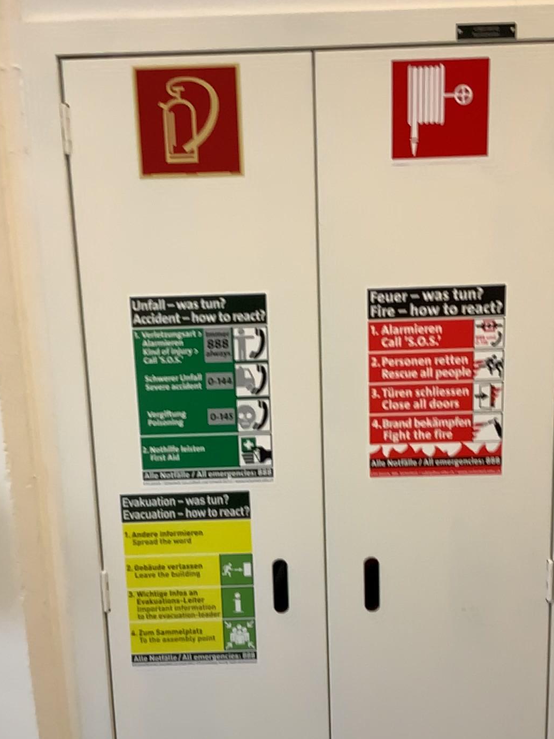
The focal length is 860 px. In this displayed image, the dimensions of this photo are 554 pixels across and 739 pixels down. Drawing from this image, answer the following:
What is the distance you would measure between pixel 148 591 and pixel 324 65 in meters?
0.82

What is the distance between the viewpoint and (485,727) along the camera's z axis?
4.44 feet

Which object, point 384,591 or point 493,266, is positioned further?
point 384,591

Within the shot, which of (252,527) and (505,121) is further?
(252,527)

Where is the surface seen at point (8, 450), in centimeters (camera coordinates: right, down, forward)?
(-39, 12, 126)

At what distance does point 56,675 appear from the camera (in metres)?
1.35

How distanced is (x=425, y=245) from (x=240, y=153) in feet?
0.96

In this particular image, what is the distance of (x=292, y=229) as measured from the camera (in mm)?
1237

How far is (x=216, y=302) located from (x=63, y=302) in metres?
0.22

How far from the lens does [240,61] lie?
3.94 feet

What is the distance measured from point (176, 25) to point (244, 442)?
0.60 metres

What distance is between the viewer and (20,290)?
4.05 feet

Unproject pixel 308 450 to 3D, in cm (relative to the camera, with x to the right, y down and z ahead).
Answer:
(5, 12, 129)

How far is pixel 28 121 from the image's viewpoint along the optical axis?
121 cm

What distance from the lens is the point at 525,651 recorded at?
4.37ft

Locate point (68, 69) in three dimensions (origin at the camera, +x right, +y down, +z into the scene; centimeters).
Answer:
(-29, -41, 121)

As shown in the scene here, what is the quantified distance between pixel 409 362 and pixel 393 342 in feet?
0.13

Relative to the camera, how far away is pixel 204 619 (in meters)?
1.34

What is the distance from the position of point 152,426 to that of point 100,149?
0.41 metres

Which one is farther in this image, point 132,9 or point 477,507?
point 477,507

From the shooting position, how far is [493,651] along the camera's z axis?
1.33 metres
